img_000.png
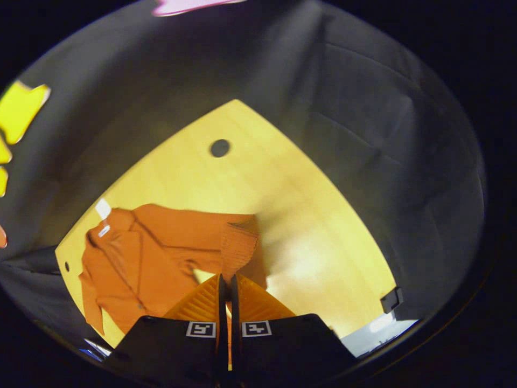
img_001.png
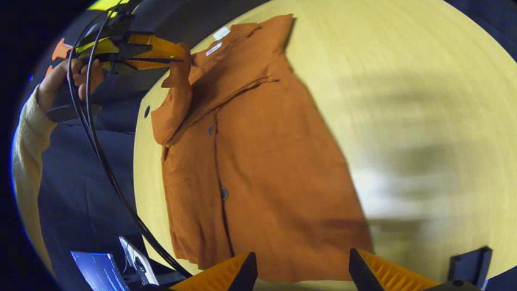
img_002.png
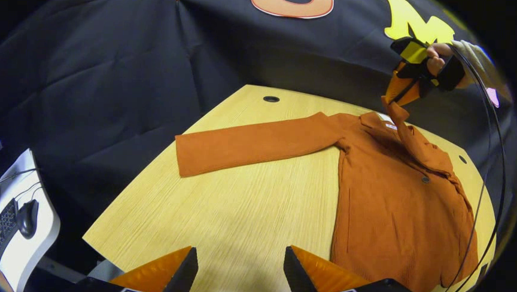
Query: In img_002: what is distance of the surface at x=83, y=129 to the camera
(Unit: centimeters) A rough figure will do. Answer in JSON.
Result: {"answer_cm": 45}
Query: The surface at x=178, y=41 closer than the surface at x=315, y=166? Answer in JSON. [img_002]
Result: {"answer": false}
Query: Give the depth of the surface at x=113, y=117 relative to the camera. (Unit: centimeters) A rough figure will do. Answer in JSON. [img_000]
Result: {"answer_cm": 23}
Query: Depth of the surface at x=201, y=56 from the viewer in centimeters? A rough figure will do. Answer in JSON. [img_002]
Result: {"answer_cm": 67}
